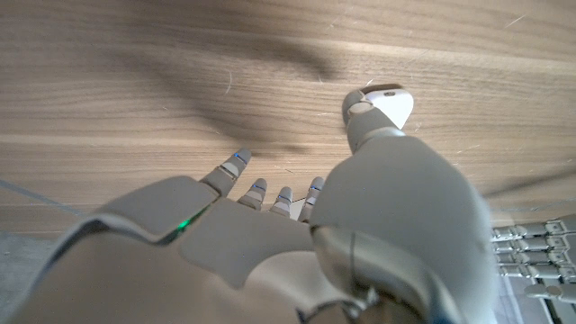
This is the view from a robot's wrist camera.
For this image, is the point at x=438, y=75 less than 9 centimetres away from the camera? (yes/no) no
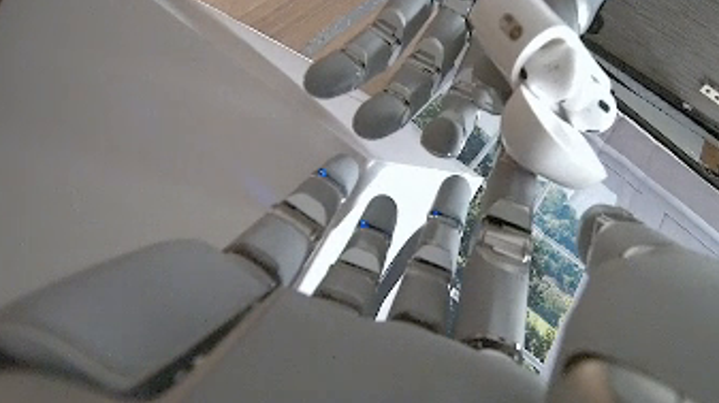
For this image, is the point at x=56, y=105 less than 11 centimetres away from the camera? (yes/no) no
